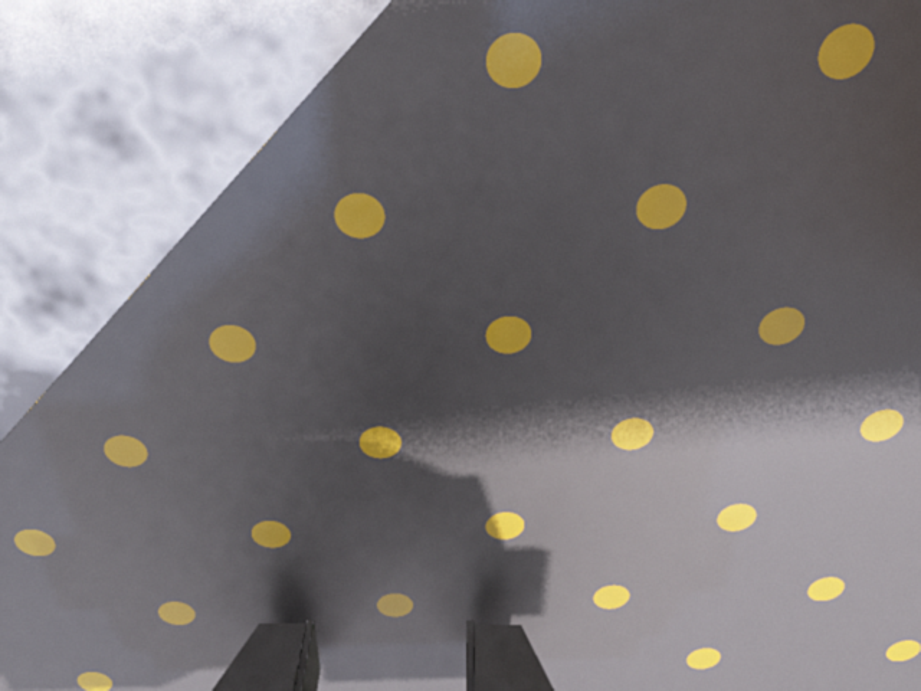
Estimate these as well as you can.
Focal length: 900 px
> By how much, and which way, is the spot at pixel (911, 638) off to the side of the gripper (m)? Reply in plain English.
That's 0.081 metres right.
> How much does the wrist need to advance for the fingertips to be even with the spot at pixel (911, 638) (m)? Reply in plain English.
Around 0.005 metres to go.
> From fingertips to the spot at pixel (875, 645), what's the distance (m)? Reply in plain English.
The fingertips are 0.076 metres from the spot at pixel (875, 645).
